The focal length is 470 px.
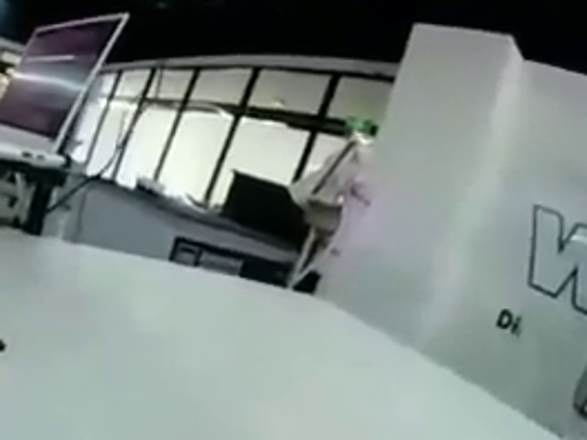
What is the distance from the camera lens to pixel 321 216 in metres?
2.846

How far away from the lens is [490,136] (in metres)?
2.766

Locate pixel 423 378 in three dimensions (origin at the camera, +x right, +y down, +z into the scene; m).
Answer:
(0.250, 0.277, 0.811)

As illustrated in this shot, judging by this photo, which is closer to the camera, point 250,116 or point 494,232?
point 494,232

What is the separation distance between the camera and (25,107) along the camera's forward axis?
0.696m

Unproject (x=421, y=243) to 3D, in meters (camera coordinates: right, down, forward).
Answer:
(0.772, 0.112, 2.763)

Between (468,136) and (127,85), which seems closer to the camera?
(468,136)

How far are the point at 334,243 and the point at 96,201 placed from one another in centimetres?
147.0

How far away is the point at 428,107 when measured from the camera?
9.769 feet

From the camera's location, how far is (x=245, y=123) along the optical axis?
170.21 inches

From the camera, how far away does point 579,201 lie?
241.2 centimetres

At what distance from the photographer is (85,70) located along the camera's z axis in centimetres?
62.9

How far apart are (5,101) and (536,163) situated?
2.737m

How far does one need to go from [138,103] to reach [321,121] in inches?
87.34

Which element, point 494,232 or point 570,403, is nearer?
point 570,403

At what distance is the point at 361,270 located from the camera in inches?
112.93

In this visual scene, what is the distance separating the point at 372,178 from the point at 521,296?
1.173 meters

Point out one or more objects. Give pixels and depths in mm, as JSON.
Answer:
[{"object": "white table", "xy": [125, 423], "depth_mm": 268}]
